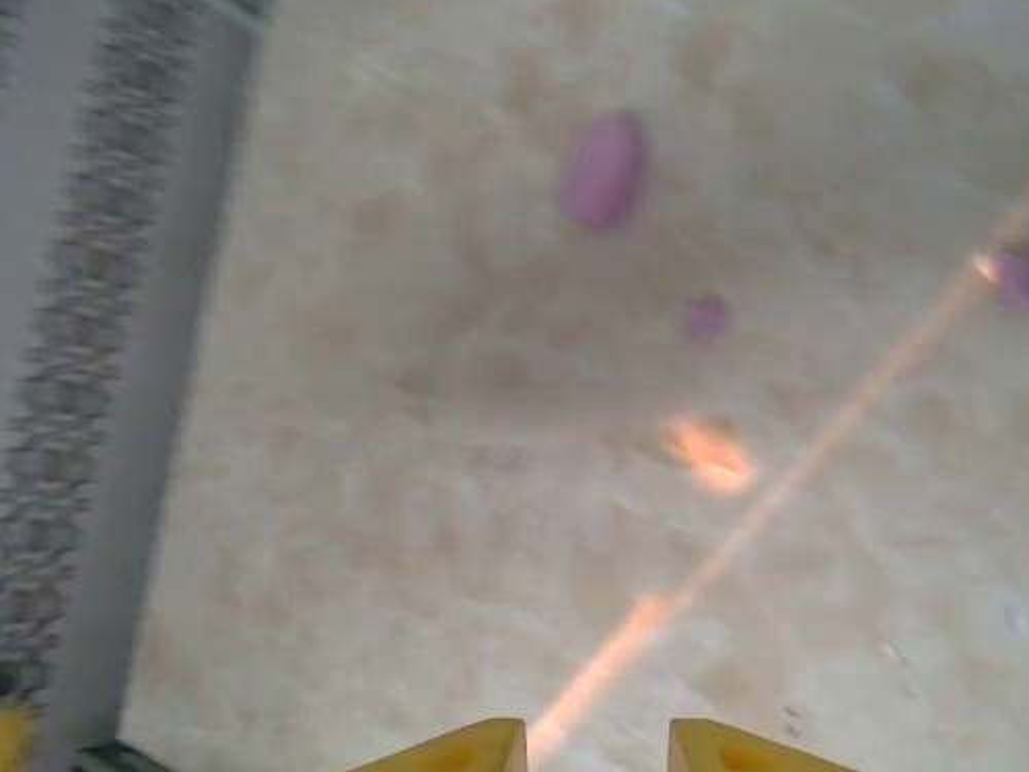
Of the small lilac round disc at (x=1015, y=268) and the small lilac oval pebble at (x=604, y=169), which object has the smaller physical size? Return JSON.
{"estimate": "small lilac round disc"}

The small lilac oval pebble at (x=604, y=169) is the destination. Which way should the small lilac round disc at (x=1015, y=268) be pushed: left or right? Return JSON.
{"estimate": "left"}

